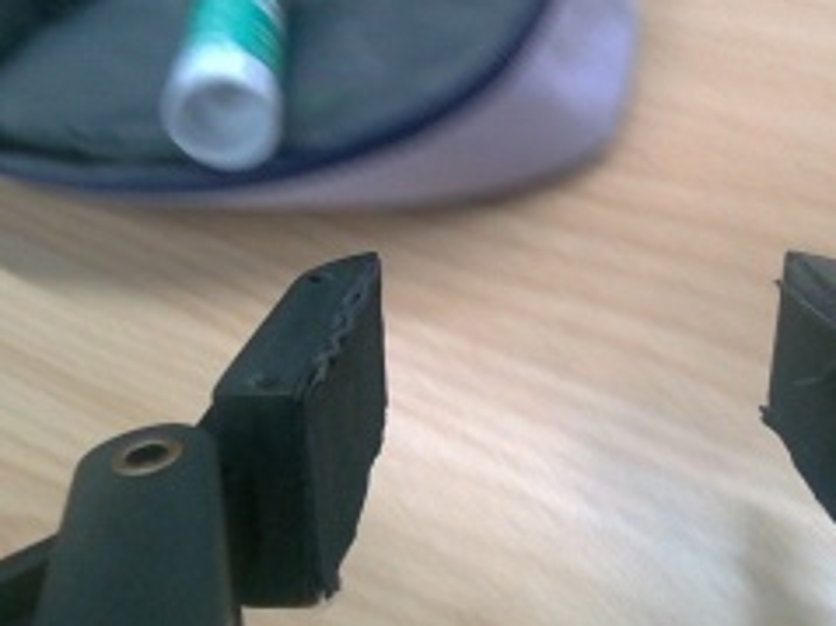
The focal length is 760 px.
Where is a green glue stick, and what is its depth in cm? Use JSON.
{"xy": [222, 92], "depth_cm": 18.0}
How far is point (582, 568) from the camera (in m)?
0.128
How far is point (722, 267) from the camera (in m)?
0.162
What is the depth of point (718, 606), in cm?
12.0
